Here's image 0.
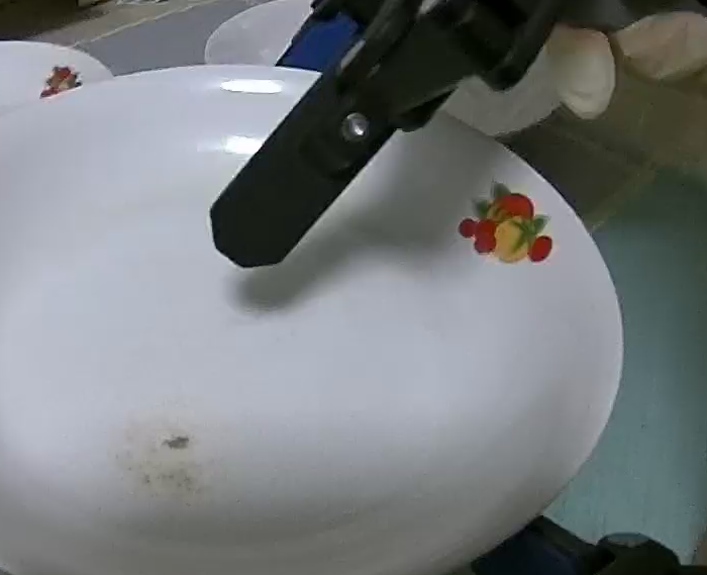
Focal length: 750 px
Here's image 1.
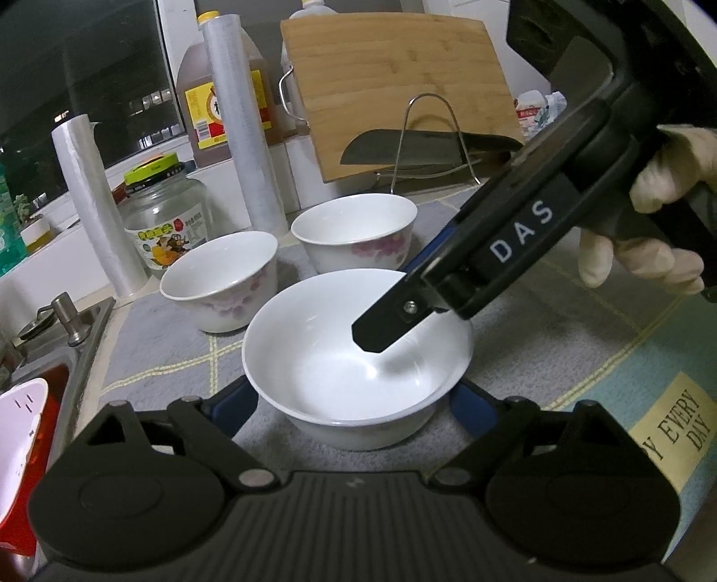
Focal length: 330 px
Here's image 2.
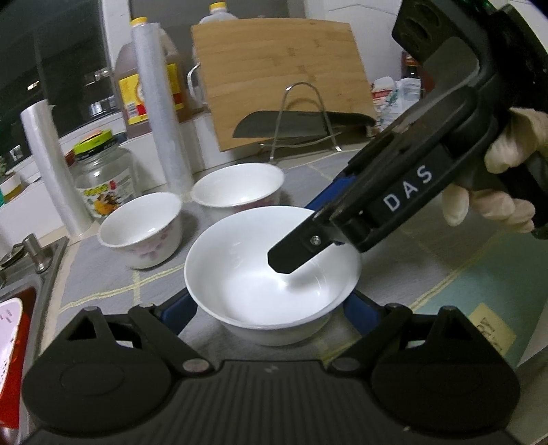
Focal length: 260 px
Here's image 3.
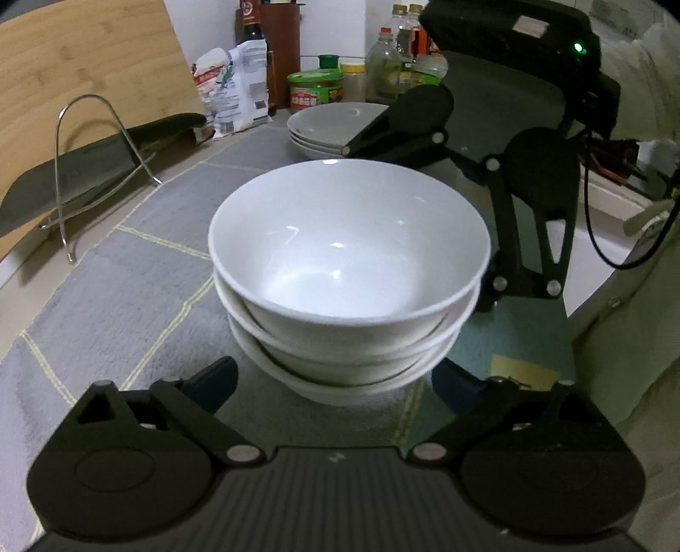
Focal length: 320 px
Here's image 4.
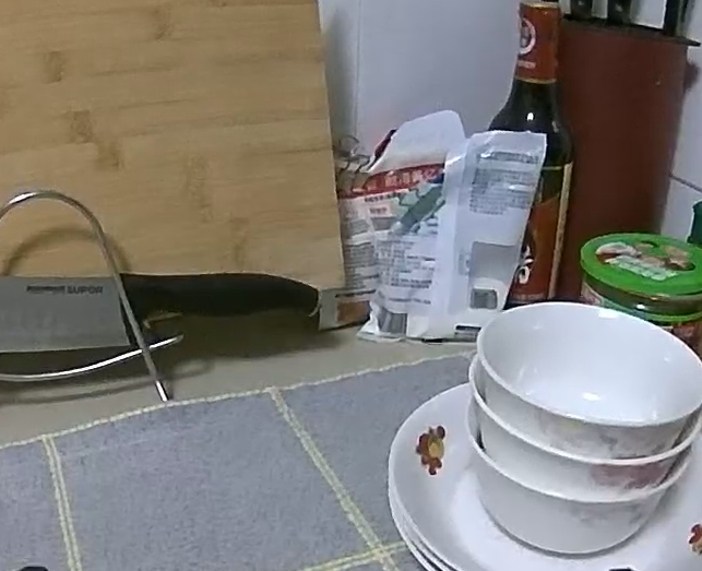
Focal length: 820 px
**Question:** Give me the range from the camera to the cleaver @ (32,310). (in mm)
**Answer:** 464 mm

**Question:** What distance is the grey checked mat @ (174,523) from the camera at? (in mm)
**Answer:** 409 mm

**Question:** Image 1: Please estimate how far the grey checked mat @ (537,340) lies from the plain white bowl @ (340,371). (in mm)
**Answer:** 135 mm

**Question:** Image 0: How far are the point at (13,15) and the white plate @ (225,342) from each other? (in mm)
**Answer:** 434 mm

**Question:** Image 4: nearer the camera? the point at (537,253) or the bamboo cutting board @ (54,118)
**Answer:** The bamboo cutting board @ (54,118)

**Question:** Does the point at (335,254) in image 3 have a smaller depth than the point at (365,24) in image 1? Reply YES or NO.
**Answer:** YES

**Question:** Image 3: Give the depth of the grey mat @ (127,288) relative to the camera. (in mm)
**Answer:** 211 mm

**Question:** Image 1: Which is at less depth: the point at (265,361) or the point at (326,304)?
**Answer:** The point at (265,361)

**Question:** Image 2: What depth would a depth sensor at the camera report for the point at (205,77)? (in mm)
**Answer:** 366 mm

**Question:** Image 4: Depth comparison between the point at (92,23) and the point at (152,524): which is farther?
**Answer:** The point at (92,23)

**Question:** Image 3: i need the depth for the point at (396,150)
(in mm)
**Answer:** 183 mm

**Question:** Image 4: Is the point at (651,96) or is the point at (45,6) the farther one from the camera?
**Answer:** The point at (651,96)

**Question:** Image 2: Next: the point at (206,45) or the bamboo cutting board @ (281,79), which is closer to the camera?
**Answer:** The point at (206,45)

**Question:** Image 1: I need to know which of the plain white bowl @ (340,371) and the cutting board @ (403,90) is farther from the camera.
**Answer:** The cutting board

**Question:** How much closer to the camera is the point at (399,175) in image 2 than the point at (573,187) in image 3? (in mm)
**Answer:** 33 mm

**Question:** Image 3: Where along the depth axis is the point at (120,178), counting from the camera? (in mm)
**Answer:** 297 mm

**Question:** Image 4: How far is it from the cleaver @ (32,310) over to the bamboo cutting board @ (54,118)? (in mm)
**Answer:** 118 mm

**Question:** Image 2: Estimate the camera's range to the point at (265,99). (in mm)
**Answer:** 409 mm

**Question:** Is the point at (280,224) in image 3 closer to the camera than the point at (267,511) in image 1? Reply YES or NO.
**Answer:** NO

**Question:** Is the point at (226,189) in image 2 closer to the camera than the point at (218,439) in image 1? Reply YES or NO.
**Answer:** NO

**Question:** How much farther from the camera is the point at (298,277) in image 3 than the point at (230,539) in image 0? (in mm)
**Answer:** 28 mm

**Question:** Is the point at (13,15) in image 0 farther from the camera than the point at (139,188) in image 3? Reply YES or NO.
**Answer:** YES

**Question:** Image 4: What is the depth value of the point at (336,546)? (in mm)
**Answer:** 398 mm

